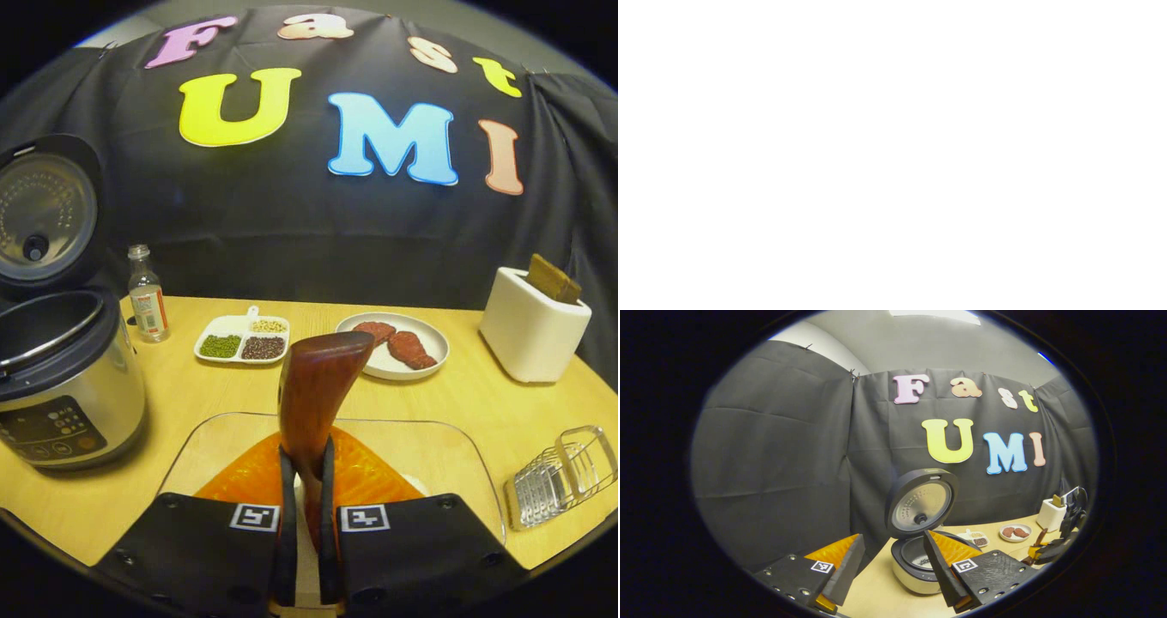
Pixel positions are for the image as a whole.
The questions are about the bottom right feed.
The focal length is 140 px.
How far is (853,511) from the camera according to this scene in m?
0.940

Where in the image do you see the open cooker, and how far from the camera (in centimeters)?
(919, 562), 34.2 centimeters

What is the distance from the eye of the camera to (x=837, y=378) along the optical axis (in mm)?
860

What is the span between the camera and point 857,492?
937mm

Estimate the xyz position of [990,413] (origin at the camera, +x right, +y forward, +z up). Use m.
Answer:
(0.738, 0.777, 0.457)

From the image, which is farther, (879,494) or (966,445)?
(879,494)

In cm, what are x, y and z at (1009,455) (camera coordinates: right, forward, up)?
(84.4, 72.1, 9.2)

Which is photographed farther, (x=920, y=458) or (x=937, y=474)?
(x=920, y=458)

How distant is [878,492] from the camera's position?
910 mm

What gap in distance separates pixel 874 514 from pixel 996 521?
0.912 meters

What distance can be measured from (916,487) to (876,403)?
0.918 m

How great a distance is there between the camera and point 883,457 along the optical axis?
91.8 cm

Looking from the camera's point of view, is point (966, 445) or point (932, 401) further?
point (932, 401)

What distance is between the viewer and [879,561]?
43.4 centimetres

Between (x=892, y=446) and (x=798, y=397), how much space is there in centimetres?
73.3

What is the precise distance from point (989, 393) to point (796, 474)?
1526 millimetres

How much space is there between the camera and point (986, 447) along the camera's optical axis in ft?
2.549

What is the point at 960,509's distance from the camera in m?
0.795
